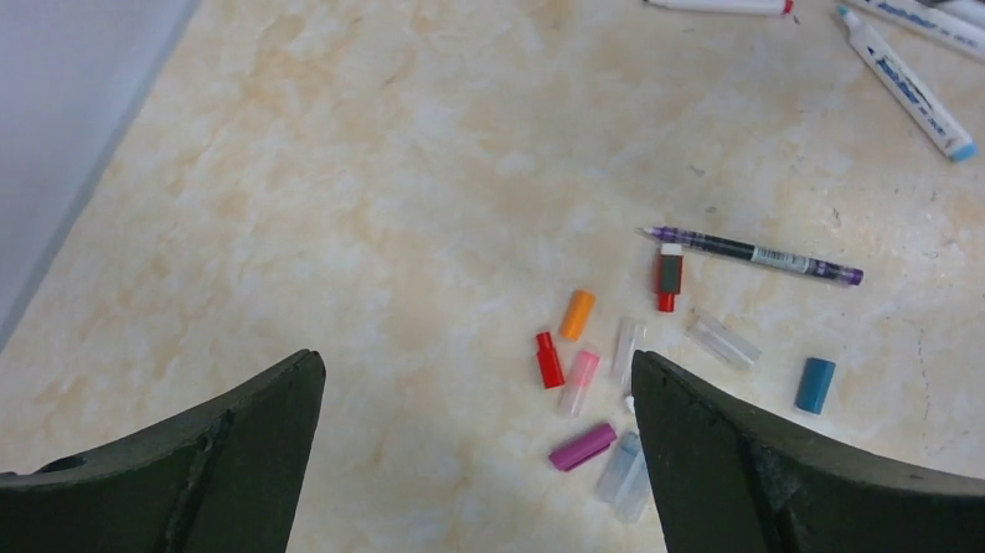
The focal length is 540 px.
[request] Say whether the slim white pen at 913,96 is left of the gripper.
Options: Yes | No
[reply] No
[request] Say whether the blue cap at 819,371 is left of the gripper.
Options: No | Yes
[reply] No
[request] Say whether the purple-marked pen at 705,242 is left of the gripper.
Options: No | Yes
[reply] No
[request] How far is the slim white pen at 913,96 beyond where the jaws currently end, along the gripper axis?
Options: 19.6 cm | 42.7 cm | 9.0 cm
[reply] 19.6 cm
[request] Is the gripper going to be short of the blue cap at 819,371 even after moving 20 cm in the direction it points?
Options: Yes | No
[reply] No
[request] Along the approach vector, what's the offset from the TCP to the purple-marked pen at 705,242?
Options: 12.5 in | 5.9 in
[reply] 5.9 in
